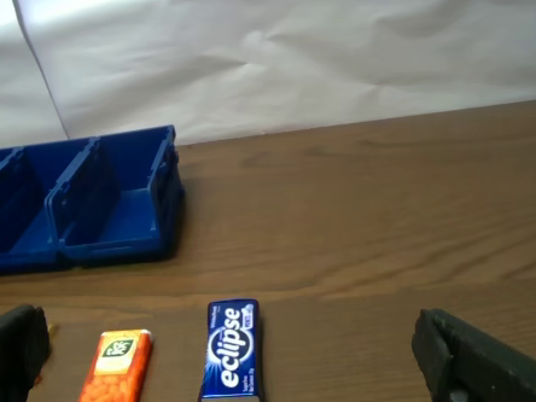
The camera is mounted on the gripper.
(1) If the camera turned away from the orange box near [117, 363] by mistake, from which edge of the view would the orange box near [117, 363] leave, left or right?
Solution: left
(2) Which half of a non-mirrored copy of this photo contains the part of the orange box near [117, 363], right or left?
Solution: left
